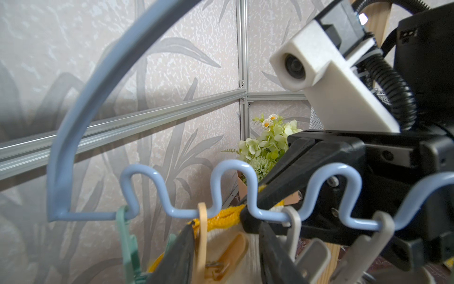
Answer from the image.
- Determine how far the end effector tips are from the mint green clip. (in centimeters) Digits only.
= 6.0
